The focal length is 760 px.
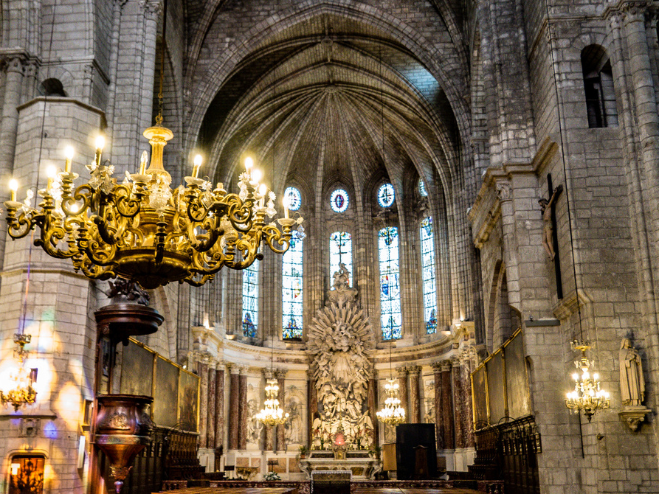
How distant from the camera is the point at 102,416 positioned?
14.5 metres

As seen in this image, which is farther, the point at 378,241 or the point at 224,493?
the point at 378,241

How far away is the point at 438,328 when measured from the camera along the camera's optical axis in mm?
32593

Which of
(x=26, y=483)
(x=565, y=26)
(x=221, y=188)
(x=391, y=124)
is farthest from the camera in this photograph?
(x=391, y=124)

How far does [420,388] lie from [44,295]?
866 inches

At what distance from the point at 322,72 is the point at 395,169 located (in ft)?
19.8

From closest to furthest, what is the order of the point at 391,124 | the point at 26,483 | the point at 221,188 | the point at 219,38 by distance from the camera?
the point at 221,188
the point at 26,483
the point at 219,38
the point at 391,124

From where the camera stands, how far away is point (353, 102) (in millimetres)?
34468

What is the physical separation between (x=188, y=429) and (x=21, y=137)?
11.4m

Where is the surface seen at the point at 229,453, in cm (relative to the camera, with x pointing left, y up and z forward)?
(415, -858, 3158)

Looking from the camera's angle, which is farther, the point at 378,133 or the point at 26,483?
the point at 378,133

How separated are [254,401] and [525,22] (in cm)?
2112

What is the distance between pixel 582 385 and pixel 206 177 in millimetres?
20187

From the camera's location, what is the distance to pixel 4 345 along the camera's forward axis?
13856 mm

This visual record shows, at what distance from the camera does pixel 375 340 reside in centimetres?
3494

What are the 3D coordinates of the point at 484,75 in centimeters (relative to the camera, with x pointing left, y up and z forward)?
(-408, 453, 2016)

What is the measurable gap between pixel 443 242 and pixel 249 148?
9.65 meters

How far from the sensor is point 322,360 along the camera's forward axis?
112 feet

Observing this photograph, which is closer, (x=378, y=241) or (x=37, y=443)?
(x=37, y=443)

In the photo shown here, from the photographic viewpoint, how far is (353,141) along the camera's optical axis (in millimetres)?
36133

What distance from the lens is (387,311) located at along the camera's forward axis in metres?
35.8

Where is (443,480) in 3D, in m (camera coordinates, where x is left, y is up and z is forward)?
(-3.51, -7.25, 23.95)

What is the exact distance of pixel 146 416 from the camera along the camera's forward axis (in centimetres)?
1522
